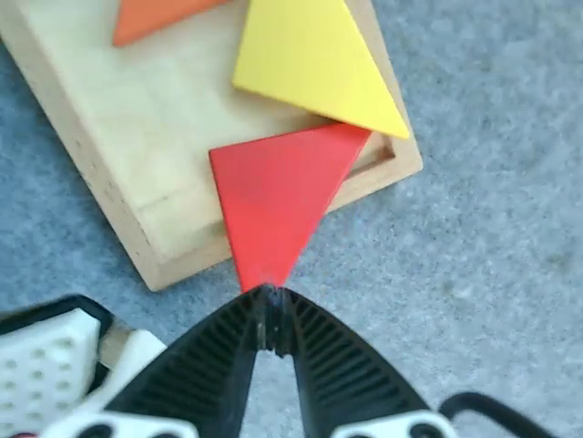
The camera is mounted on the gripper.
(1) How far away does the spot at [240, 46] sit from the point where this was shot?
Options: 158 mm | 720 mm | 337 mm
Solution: 158 mm
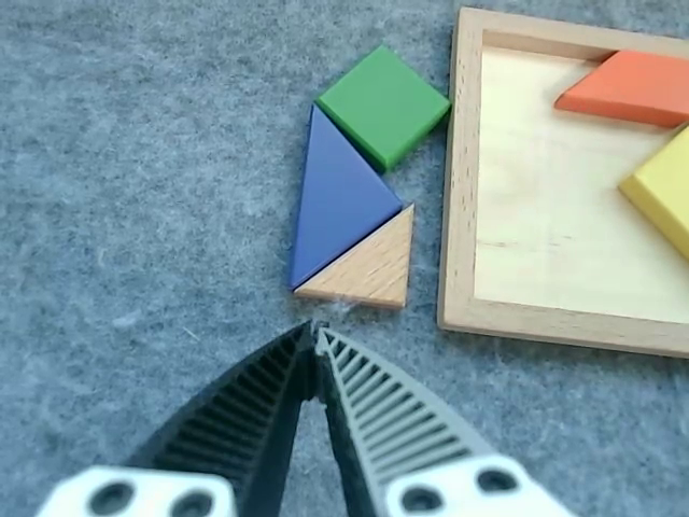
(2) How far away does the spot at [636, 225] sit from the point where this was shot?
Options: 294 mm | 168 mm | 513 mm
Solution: 168 mm
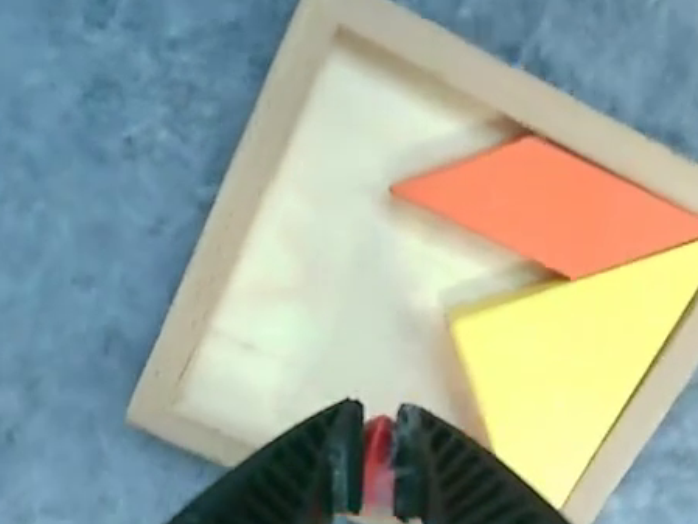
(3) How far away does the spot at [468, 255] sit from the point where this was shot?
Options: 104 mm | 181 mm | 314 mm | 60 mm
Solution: 181 mm
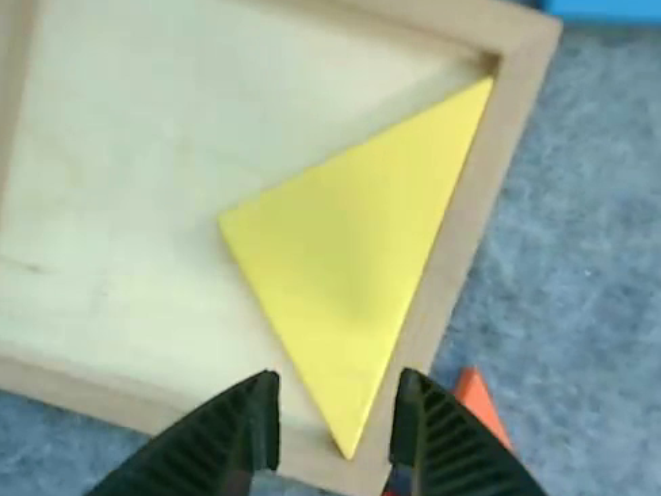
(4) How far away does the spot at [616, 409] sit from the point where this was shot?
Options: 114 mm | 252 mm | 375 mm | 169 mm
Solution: 169 mm
